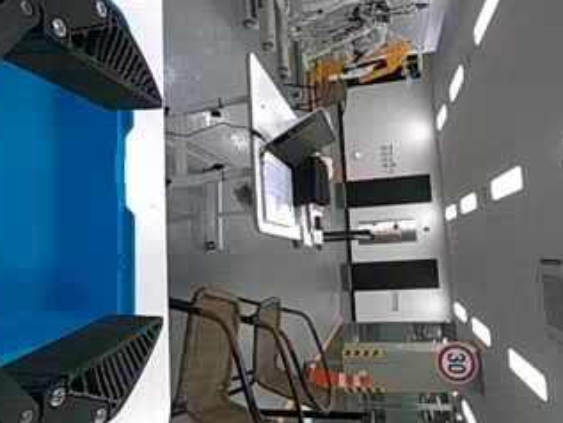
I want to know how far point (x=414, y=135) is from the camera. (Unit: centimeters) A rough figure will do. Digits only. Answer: 835
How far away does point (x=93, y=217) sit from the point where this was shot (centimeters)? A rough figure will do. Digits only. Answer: 38
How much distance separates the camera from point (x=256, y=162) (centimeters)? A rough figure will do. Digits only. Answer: 121
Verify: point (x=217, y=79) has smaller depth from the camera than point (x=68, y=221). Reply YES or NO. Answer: NO
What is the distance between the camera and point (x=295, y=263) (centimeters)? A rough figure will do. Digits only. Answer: 489
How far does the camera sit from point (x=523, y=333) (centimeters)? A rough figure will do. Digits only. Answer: 476
